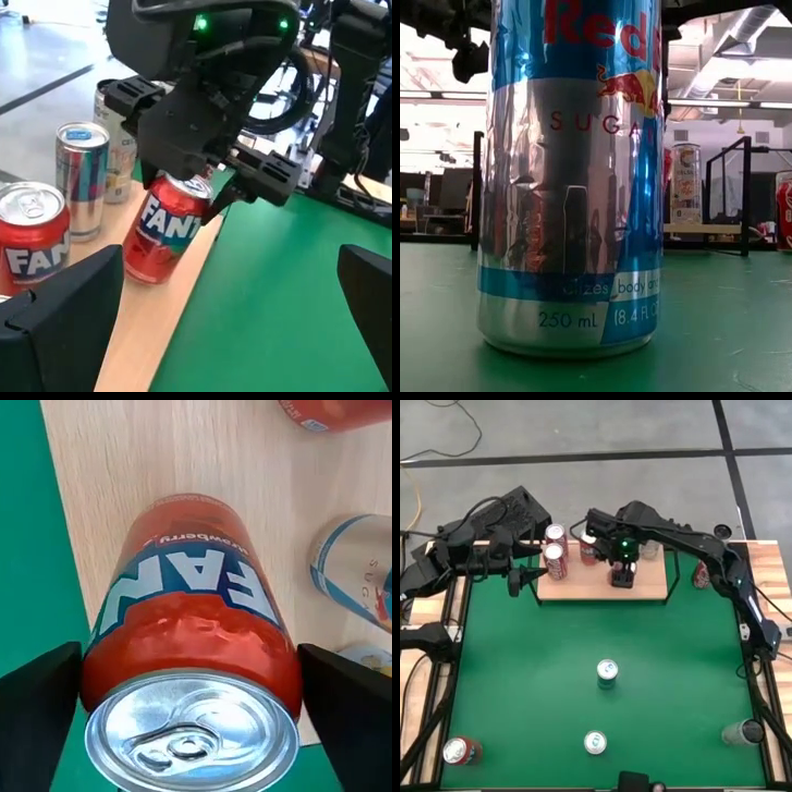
Please state the horizontal and vertical adjustment that aligns the gripper's axis with the orange Fanta can at (188, 644). Answer in cm. Answer in JSON. Use signs: + is right and down.

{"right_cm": -0.4, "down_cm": -2.0}

